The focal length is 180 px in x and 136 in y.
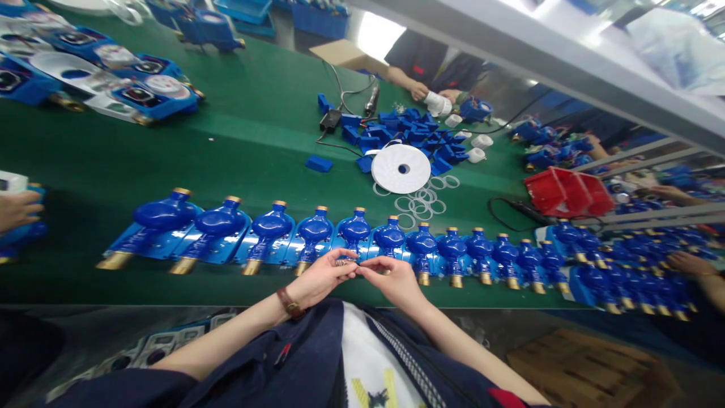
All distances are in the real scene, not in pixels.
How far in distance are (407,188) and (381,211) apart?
0.439 ft

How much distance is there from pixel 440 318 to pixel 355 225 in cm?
25.2

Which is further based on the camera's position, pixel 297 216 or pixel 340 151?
pixel 340 151

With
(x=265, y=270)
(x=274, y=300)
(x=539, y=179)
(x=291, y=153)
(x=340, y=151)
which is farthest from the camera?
(x=539, y=179)

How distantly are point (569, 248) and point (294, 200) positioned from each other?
94.2 centimetres

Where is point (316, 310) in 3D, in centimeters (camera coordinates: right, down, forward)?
(-7.3, 20.4, 26.5)

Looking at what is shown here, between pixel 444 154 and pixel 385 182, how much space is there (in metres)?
0.360

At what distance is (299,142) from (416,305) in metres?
0.646

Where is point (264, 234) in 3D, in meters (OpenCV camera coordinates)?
(-0.205, 0.076, 0.363)

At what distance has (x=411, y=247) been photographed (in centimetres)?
46.4

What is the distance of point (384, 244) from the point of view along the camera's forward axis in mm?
439

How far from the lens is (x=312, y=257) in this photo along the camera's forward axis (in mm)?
365

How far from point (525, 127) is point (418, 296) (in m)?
1.203

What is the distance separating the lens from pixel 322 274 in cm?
26.7

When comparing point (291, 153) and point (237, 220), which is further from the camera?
point (291, 153)

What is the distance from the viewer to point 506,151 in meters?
0.929

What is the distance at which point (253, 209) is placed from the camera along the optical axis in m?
0.457

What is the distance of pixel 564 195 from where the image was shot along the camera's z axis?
0.699 meters

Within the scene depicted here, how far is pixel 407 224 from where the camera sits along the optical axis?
0.575 metres

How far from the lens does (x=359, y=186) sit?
584mm

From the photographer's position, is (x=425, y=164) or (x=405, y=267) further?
(x=425, y=164)

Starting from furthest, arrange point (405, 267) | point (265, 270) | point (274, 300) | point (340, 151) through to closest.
1. point (340, 151)
2. point (265, 270)
3. point (405, 267)
4. point (274, 300)

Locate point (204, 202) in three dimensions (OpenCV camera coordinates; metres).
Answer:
(-0.387, -0.012, 0.433)
